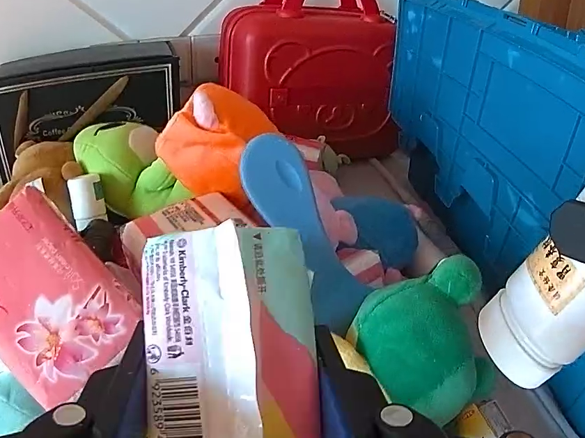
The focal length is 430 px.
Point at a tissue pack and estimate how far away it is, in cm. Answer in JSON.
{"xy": [230, 368], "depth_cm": 8.9}
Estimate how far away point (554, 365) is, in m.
0.121
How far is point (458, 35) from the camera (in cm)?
37.4
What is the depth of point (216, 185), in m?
0.331
